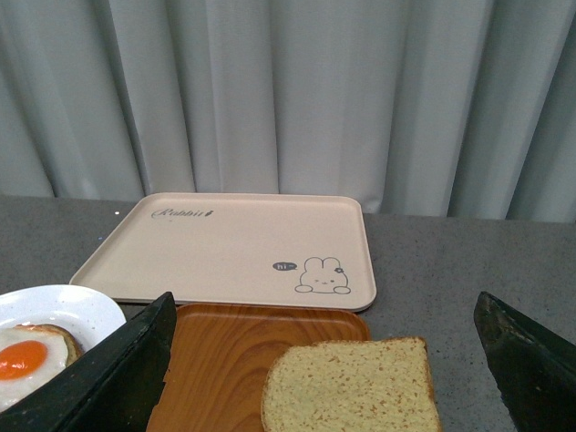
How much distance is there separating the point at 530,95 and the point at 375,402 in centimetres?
45.7

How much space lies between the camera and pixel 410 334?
1.250 feet

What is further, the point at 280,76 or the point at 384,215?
the point at 384,215

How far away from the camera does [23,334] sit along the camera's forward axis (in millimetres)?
343

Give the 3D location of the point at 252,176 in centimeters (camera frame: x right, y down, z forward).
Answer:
(-6.0, -6.6, 60.4)

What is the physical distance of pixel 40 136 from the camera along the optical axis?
629 mm

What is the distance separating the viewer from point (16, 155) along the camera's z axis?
2.084 ft

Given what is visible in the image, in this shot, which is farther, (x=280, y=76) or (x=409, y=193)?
(x=409, y=193)

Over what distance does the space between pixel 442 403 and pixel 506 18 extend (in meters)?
0.477

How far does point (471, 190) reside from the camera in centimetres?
59.9

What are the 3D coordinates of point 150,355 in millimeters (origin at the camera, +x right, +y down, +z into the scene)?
(-32, 32, 83)

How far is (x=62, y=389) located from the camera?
0.064 meters

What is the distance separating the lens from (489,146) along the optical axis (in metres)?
0.554

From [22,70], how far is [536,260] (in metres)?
0.812

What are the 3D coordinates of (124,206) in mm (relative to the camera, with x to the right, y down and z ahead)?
(-284, -17, 627)

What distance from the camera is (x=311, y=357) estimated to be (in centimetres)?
32.7

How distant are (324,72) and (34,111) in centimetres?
48.7

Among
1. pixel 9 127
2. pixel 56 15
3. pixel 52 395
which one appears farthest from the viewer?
pixel 9 127

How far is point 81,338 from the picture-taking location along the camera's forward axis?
14.66 inches

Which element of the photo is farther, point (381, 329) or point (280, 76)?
point (280, 76)

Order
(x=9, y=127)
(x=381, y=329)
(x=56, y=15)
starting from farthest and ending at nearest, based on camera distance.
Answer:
(x=9, y=127)
(x=56, y=15)
(x=381, y=329)

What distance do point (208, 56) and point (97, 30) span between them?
0.531 ft

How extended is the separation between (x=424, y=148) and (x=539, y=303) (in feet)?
0.863
